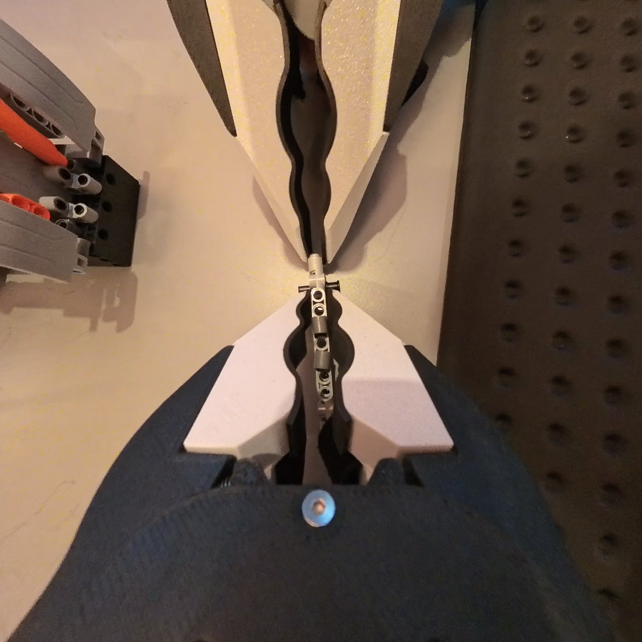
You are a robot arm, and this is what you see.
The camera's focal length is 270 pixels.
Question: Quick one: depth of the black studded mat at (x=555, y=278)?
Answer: 132 millimeters.

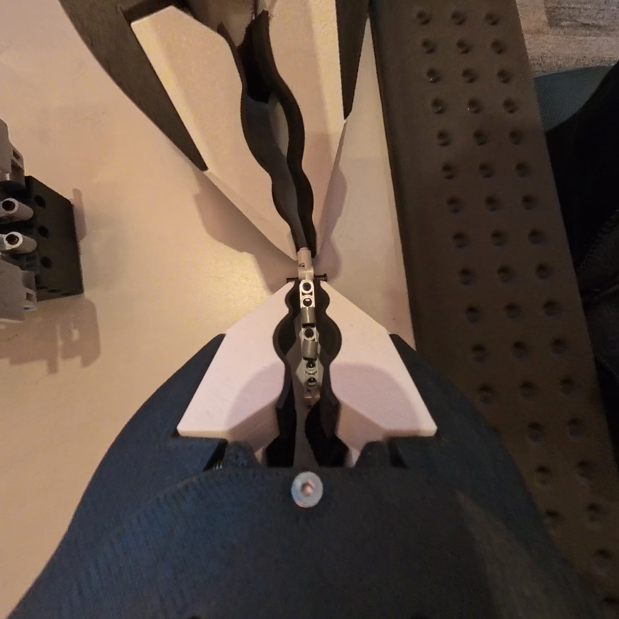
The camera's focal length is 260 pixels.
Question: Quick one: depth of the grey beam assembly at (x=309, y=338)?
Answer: 128 millimeters.

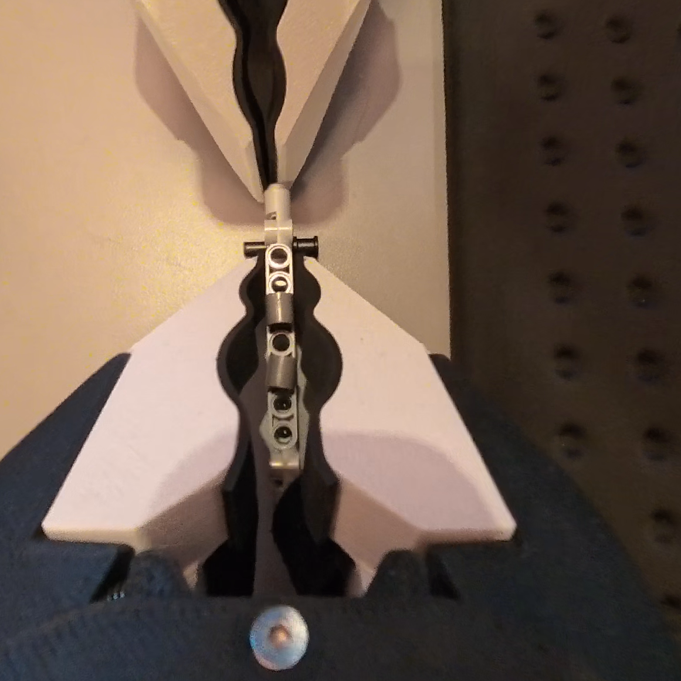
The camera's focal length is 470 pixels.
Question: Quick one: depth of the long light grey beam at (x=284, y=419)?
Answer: 122 millimeters.

